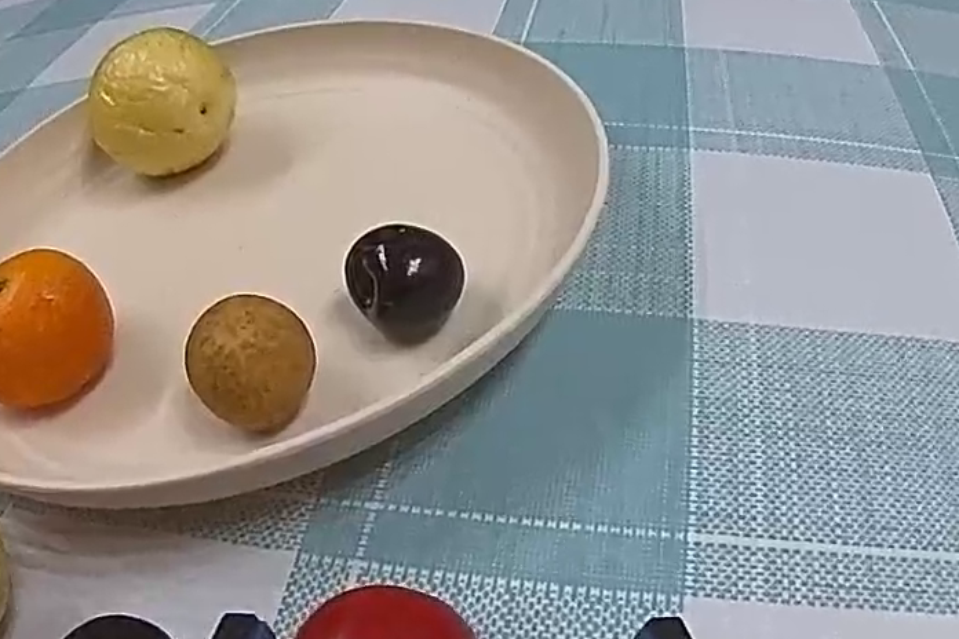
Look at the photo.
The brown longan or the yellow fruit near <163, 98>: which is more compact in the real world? brown longan
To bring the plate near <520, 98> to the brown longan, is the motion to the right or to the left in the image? left
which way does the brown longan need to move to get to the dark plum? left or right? right
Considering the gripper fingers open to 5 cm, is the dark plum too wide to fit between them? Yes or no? No
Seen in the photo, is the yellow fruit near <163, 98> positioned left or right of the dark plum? left
